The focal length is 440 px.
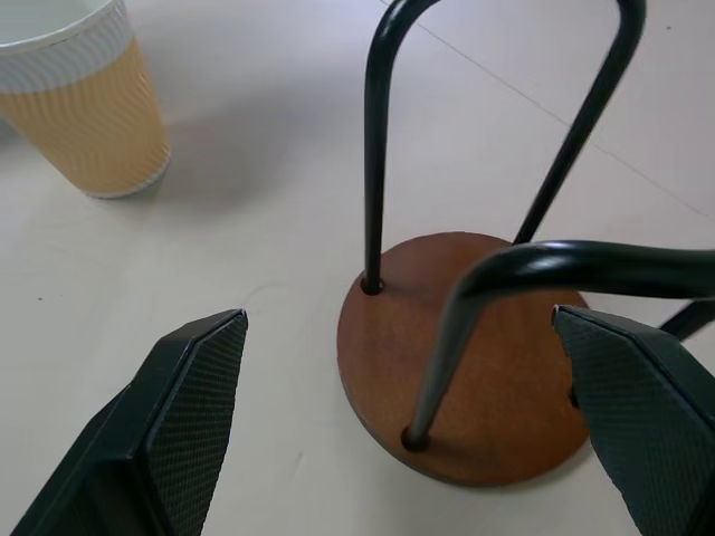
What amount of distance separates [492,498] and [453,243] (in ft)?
0.344

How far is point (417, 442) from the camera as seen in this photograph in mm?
147

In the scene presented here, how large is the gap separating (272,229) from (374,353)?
0.274 ft

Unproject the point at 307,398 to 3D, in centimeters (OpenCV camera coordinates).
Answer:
(-1.7, 5.1, 17.2)

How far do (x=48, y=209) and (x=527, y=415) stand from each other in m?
0.246

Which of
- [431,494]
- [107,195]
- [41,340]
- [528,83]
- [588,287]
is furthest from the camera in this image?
[528,83]

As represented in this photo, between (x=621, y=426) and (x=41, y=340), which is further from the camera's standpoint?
(x=41, y=340)

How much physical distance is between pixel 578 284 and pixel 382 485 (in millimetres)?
121

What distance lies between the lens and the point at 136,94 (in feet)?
0.646

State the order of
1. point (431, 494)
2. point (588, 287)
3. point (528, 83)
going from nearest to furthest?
point (588, 287) → point (431, 494) → point (528, 83)

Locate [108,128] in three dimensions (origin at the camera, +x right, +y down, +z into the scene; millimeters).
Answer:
(-109, -62, 195)

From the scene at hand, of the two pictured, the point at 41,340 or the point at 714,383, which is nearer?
the point at 714,383

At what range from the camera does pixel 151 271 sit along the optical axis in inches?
8.09

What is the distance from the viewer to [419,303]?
18.7cm

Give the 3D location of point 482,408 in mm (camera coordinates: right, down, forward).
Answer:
(48, 52, 163)

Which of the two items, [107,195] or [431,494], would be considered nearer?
[431,494]

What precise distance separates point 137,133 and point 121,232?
50 mm

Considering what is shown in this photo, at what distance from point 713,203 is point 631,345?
217 millimetres

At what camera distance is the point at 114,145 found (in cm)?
20.2

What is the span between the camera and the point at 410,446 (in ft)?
0.496

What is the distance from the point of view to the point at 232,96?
0.897 ft

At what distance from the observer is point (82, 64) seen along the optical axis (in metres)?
0.167

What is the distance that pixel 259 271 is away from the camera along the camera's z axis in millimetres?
204
